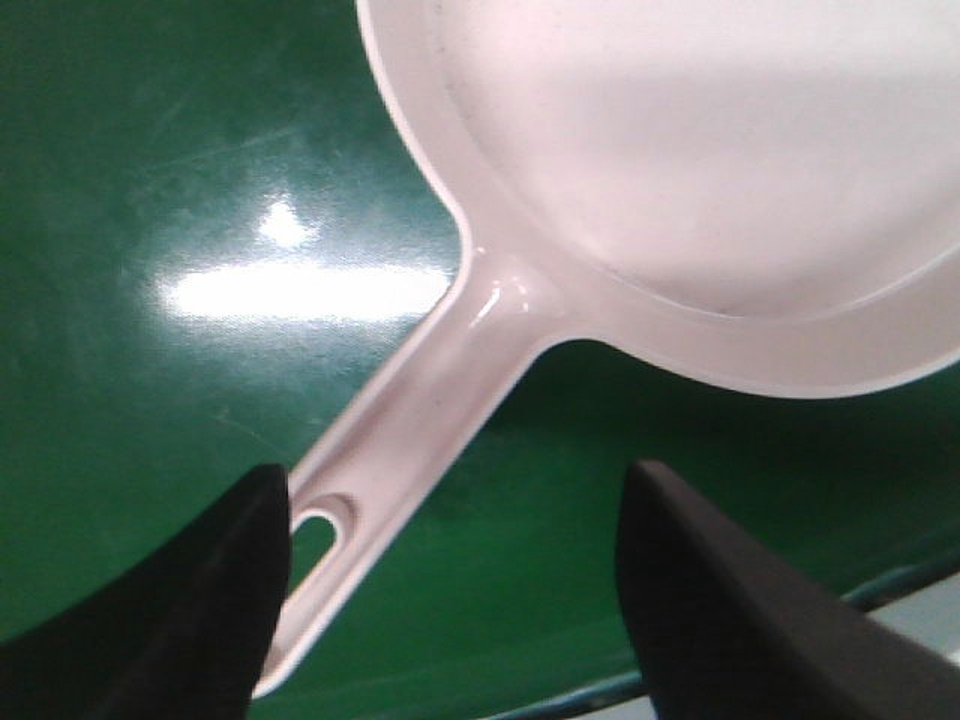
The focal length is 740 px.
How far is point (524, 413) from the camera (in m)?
0.264
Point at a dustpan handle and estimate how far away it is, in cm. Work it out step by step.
Pixel: (384, 453)
Opposite edges: (327, 432), (418, 505)
Span in the image = √((418 - 327)² + (505 - 432)²) = 117 px
Actual span ≈ 2.9 cm
Depth = focal length × actual span / span in the image = 740 × 2.9 / 117 = 18.3 cm
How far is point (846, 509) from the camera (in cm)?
25.4
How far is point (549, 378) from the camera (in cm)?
26.0
